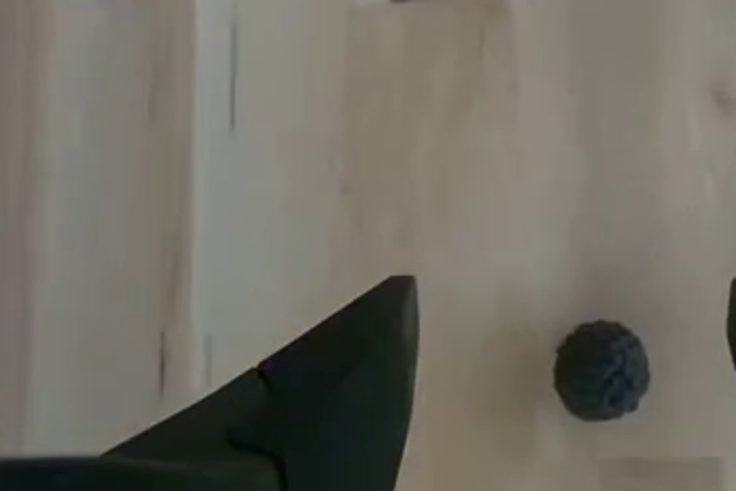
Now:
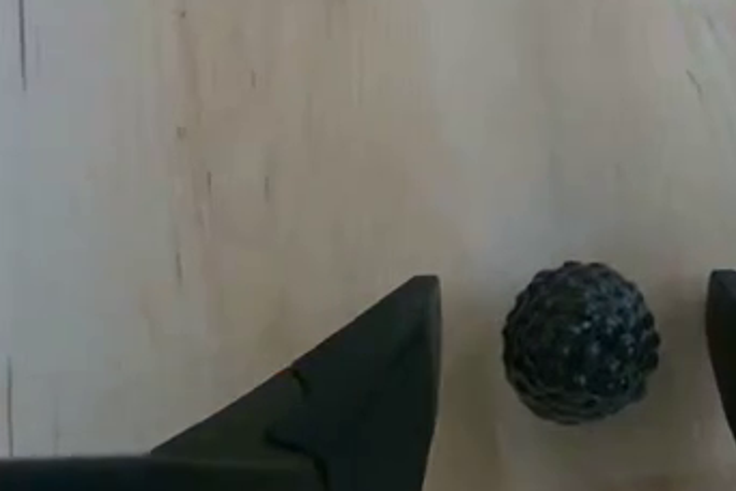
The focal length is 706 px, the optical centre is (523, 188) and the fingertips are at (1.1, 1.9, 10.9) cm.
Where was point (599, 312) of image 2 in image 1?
[617, 357]
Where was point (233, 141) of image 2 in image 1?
[372, 200]
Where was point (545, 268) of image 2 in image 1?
[584, 321]
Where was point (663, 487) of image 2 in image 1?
[640, 466]
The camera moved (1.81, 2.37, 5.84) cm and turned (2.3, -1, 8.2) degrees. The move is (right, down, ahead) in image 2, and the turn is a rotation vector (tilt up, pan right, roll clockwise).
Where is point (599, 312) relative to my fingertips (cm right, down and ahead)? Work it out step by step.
In image 1: (617, 357)
Lens distortion: small
Without the rotation = (617, 357) rotated by (-2.3, 1, -8.2) degrees = (656, 371)
Disparity in y = 371 - 312 = 59 px
Pixels from centre = 371 - 188 = 183 px
Depth = (focal length × move down - pixels from centre × move ahead) / disparity = (706 × 2.37 - 183 × 5.84) / 59 = (1673.22 - 1068.72) / 59 = 604.5 / 59 = 10.2 cm
Right of the camera = (x - centre x) × depth / focal length = (599 - 523) × 10.2 / 706 = 1.1 cm
Down from the camera = (y - centre y) × depth / focal length = (312 - 188) × 10.2 / 706 = 1.8 cm
From the fingertips = (right, down, depth) - fingertips = (1.1, 1.8, 10.2) - (1.1, 1.9, 10.9) = (0.0, -0.1, -0.7) cm
Between the fingers? yes
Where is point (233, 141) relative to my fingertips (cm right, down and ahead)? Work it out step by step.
In image 1: (372, 200)
Lens distortion: small
Without the rotation = (372, 200) rotated by (-2.3, 1, -8.2) degrees = (390, 249)
Disparity in x = 390 - 233 = 157 px
Pixels from centre = 390 - 523 = -133 px
Depth = (focal length × move right - pixels from centre × move ahead) / disparity = (706 × 1.81 - (-133) × 5.84) / 157 = (1277.86 - (-776.72)) / 157 = 2054.58 / 157 = 13.1 cm
Right of the camera = (x - centre x) × depth / focal length = (233 - 523) × 13.1 / 706 = -5.4 cm
Down from the camera = (y - centre y) × depth / focal length = (141 - 188) × 13.1 / 706 = -0.9 cm
From the fingertips = (right, down, depth) - fingertips = (-5.4, -0.9, 13.1) - (1.1, 1.9, 10.9) = (-6.5, -2.8, 2.2) cm
Between the fingers? no
